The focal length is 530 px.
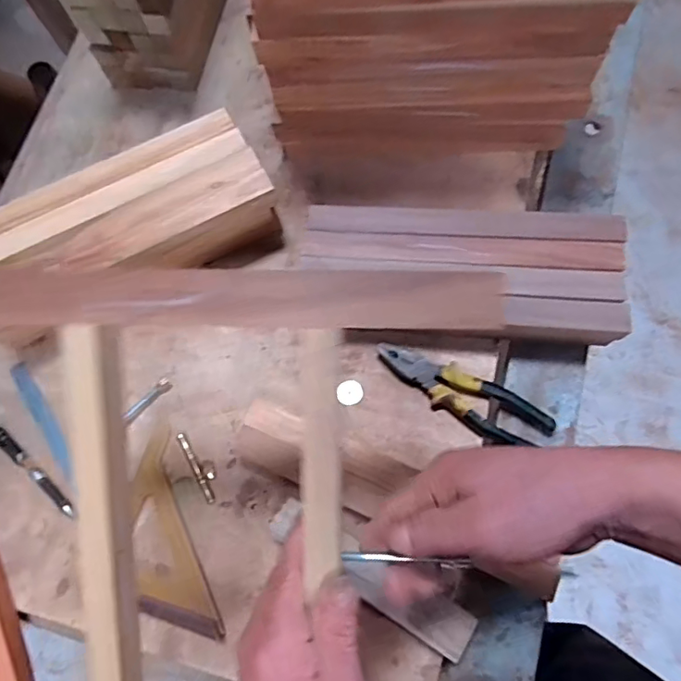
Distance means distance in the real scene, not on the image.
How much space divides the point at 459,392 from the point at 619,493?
29.5cm

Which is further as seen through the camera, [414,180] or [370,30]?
[414,180]

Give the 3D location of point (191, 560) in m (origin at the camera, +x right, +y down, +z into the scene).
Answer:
(-0.150, 0.220, 0.535)

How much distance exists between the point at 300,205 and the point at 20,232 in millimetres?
301

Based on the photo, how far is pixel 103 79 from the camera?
0.71 m

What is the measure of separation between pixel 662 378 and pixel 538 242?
90.6cm

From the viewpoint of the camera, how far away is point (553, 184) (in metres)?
0.63

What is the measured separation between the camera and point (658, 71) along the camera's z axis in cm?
139.7

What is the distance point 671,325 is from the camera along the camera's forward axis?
128.6cm

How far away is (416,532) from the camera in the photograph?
29.2cm

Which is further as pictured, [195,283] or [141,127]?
[141,127]

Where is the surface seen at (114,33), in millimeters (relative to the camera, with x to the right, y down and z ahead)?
(-266, -361, 630)

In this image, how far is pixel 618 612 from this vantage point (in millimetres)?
1135

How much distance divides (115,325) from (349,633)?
0.701 ft

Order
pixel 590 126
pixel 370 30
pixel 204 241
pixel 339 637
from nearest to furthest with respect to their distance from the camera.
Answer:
1. pixel 339 637
2. pixel 370 30
3. pixel 204 241
4. pixel 590 126

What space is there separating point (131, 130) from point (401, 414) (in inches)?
19.45

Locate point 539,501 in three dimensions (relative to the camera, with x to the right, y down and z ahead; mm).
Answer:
(99, 80, 266)

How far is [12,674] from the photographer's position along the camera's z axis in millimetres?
491

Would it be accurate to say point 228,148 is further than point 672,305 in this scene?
No

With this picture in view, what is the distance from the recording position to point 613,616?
113.2 centimetres

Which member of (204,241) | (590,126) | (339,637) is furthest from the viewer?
(590,126)

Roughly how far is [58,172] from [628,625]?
4.396 ft

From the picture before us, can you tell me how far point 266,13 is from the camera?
1.500 ft
